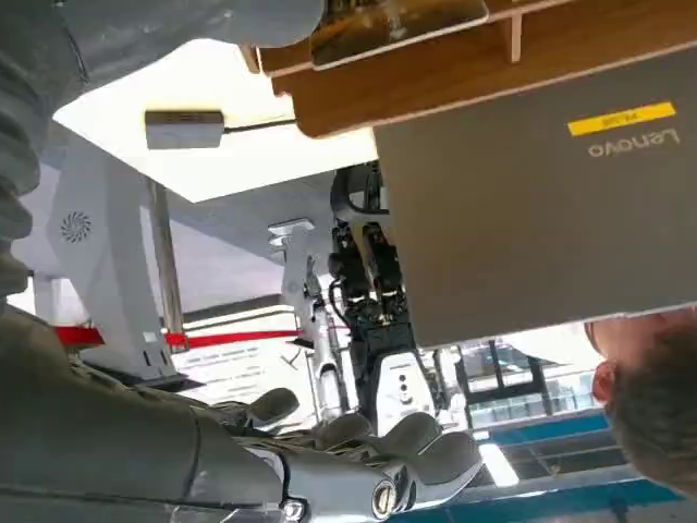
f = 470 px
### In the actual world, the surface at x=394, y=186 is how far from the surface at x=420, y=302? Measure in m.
0.098 m

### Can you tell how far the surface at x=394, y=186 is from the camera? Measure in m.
0.366 m

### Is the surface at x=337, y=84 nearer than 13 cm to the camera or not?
no

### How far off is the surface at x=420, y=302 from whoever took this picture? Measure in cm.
31.8 cm

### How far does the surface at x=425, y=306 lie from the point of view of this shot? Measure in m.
0.316 m

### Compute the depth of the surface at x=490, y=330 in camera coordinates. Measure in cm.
30.1 cm

